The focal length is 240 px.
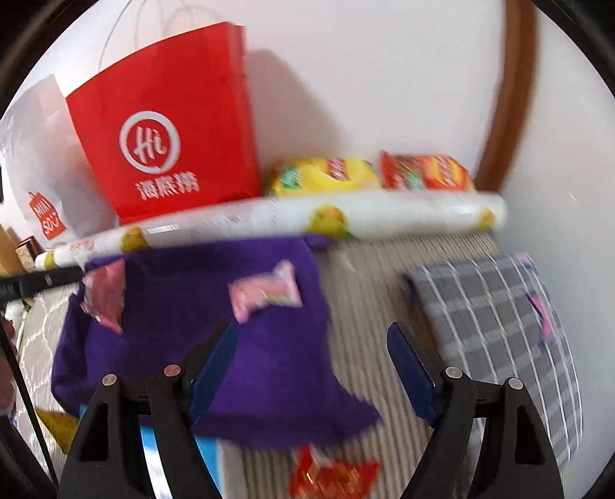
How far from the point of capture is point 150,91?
0.153 meters

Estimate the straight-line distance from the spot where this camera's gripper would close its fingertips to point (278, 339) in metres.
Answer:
0.103

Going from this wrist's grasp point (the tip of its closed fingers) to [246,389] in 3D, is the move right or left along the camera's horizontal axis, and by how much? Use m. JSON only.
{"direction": "left", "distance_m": 0.061}

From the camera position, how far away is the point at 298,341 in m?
0.206

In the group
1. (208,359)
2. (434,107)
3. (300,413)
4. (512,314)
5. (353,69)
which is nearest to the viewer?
(208,359)

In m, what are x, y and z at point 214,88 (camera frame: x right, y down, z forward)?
(-0.098, -0.173, 0.174)

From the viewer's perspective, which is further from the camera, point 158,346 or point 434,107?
point 434,107

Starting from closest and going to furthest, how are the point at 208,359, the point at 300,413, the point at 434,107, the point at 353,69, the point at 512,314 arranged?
1. the point at 208,359
2. the point at 300,413
3. the point at 512,314
4. the point at 353,69
5. the point at 434,107

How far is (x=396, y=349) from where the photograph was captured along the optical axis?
0.312 feet

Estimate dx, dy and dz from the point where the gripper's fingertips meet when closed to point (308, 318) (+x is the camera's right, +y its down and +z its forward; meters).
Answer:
(-0.005, 0.015, 0.081)

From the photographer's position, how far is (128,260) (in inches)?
9.72

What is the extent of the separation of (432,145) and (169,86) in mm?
436

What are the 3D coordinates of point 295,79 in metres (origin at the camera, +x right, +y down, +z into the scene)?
(-0.025, -0.269, 0.273)

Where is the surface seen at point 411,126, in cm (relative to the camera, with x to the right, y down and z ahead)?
(17.5, -24.0, 34.5)

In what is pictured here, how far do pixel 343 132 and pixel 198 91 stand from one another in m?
0.247

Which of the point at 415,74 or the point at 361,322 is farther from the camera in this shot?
the point at 415,74

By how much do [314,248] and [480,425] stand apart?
0.796 ft

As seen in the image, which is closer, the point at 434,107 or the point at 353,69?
the point at 353,69

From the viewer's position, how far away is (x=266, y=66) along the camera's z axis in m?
0.250

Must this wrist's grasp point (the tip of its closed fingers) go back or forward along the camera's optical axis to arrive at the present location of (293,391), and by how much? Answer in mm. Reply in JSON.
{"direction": "forward", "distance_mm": 45}

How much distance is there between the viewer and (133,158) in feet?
0.680

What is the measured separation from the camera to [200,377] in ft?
0.217

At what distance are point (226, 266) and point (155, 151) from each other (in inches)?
6.56

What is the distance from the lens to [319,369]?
0.574 ft

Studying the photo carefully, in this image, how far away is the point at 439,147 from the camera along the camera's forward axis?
1.239 ft

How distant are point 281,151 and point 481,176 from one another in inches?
16.99

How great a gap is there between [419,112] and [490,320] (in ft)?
1.144
